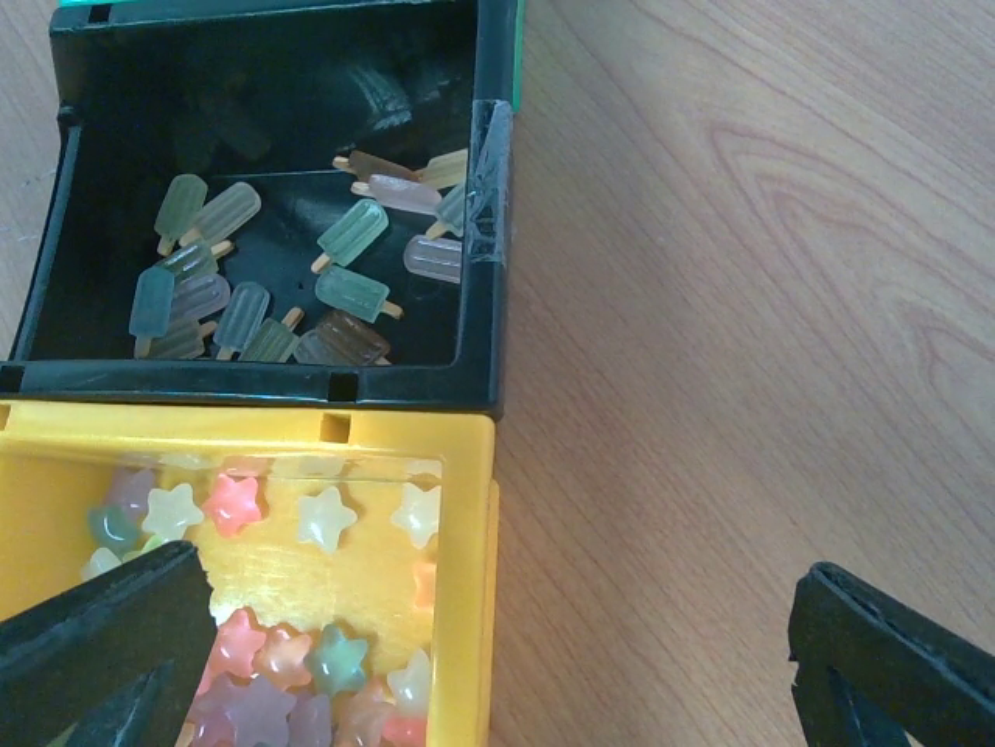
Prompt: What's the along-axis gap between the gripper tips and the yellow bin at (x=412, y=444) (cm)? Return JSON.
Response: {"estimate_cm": 4.1}

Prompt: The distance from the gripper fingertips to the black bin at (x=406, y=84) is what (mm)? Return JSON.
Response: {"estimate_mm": 165}

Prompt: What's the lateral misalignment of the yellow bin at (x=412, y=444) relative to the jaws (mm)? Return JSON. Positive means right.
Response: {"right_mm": -20}

